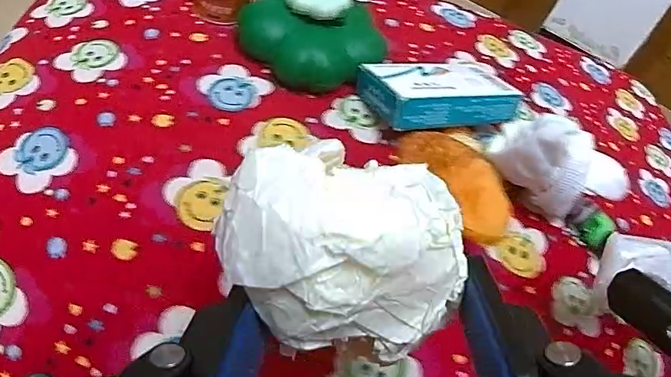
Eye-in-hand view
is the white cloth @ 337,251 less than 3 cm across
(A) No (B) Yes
A
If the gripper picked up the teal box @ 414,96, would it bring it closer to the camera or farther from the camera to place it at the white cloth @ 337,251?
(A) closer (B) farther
A
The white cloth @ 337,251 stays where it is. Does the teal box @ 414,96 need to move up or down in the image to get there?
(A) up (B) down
B
